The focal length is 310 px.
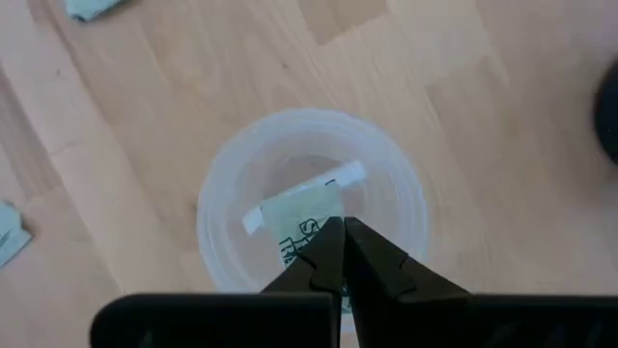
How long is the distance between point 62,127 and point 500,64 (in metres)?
0.277

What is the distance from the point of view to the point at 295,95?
19.1cm

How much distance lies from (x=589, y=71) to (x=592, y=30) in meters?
0.023

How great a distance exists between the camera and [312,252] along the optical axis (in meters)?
0.076

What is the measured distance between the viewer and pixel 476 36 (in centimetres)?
18.4

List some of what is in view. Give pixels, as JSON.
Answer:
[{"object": "clear cup", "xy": [406, 193]}]

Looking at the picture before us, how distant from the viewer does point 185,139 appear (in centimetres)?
19.7

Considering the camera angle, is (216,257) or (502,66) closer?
(216,257)

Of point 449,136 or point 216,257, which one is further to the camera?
point 449,136

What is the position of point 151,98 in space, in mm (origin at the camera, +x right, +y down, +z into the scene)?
(-102, -49, 196)

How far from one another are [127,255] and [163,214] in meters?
0.038

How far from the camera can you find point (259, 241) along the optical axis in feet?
0.529

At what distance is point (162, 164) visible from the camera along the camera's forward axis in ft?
0.652

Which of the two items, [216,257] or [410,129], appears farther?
[410,129]

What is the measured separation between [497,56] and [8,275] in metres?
0.346

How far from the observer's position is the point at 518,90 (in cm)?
18.5

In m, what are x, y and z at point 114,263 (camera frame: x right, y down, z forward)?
(-0.131, 0.058, 0.205)

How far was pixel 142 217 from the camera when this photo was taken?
202 mm
